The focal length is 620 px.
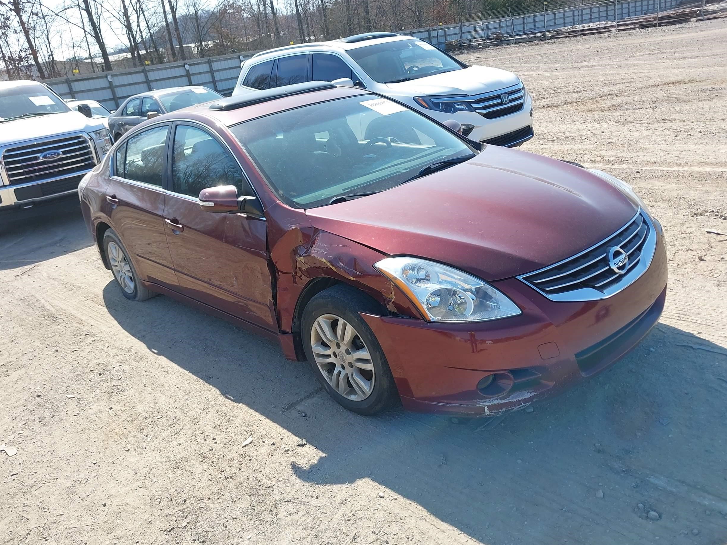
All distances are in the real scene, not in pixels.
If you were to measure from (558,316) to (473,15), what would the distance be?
5363 centimetres

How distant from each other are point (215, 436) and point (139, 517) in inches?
26.8

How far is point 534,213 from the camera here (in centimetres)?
331

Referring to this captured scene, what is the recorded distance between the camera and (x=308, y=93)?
4.84 m

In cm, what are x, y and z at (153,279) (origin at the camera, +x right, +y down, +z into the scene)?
(-182, 6, 534)

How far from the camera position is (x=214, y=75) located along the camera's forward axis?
2995 centimetres

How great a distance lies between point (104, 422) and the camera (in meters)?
4.02

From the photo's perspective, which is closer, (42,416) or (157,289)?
(42,416)

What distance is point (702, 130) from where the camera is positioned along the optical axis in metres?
8.79

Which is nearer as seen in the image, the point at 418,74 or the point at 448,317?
the point at 448,317

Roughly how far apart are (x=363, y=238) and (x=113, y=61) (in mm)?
49673

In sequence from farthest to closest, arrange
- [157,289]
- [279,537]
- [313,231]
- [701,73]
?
[701,73] > [157,289] > [313,231] > [279,537]

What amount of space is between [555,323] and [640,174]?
16.8ft

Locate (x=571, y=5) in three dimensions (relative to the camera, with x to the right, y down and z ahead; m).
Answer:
(15.82, -20.32, 47.14)

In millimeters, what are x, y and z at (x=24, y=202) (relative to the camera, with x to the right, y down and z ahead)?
(-4786, -992, 8694)

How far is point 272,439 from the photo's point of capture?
3.58 m

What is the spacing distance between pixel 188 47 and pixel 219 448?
48.2 meters

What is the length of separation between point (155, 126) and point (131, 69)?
82.2 feet

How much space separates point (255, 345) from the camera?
187 inches

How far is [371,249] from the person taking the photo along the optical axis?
320 centimetres

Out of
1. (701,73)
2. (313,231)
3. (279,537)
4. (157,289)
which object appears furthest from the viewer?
(701,73)

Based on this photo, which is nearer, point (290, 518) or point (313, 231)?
point (290, 518)

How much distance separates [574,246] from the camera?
307cm
